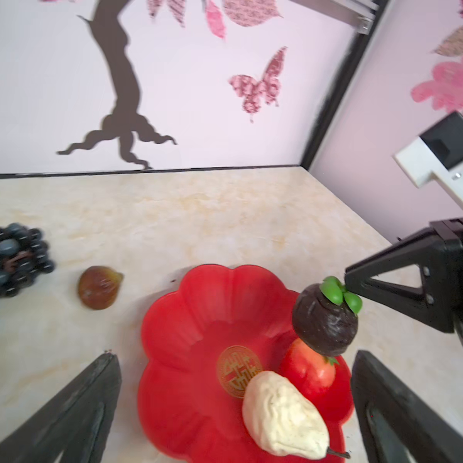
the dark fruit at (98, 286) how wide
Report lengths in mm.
47 mm.
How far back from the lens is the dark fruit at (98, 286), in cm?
31.8 cm.
